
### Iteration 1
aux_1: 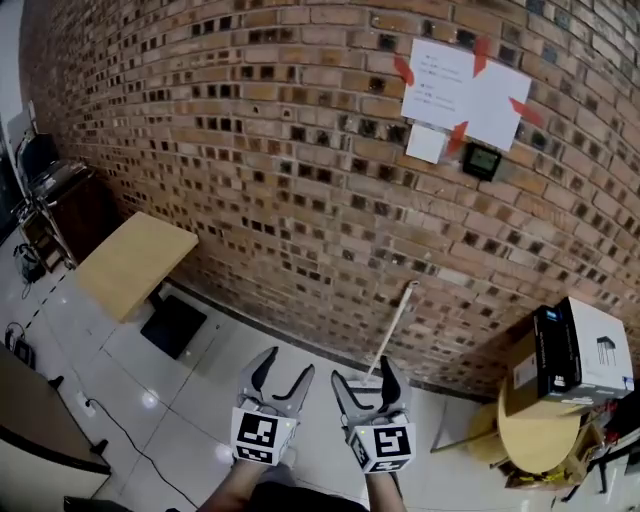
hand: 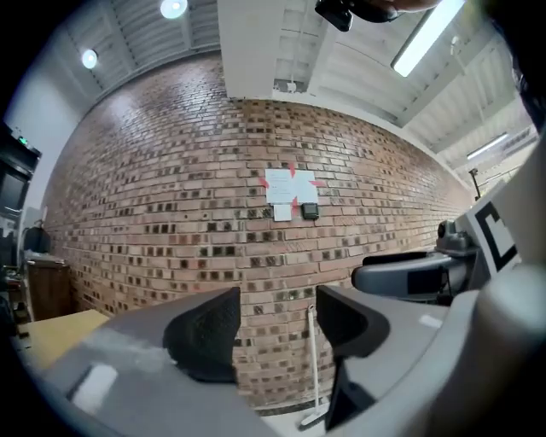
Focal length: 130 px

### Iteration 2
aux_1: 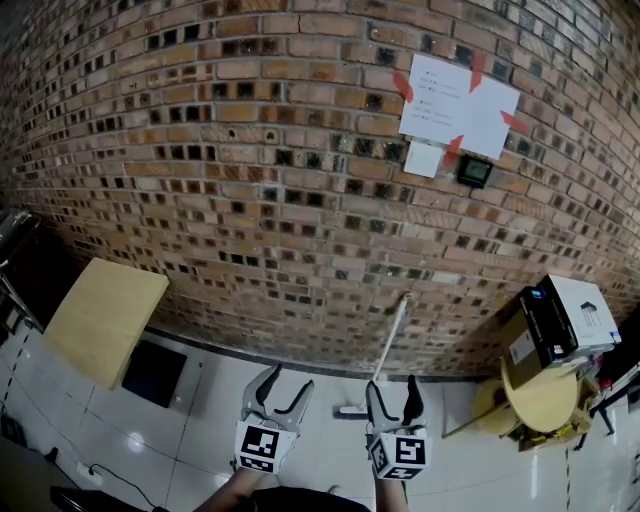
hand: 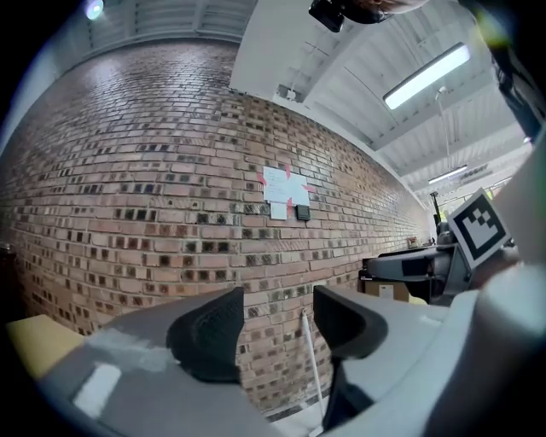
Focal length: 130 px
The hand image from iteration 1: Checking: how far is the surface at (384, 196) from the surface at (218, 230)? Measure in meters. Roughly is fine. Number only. 1.15
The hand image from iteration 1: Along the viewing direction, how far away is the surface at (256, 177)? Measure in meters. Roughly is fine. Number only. 0.70
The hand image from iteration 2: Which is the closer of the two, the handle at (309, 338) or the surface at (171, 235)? surface at (171, 235)
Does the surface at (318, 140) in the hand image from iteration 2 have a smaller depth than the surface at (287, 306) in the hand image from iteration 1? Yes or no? no
